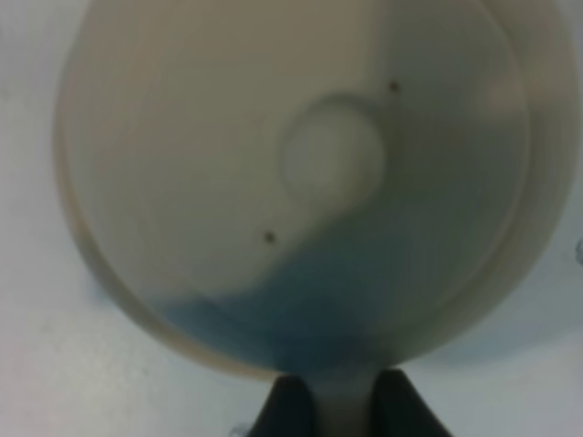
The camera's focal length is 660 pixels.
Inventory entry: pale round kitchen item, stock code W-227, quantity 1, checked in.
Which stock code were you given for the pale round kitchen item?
W-227
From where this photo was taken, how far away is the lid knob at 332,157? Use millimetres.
154
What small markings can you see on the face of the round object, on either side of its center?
It has two small dark dots, one on each side of the raised-looking circle in the middle.
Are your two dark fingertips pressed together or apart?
They are apart, with a gap between them.
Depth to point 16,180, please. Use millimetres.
157
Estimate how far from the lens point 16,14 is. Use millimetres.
153
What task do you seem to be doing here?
Handling a round, pale lid-like object
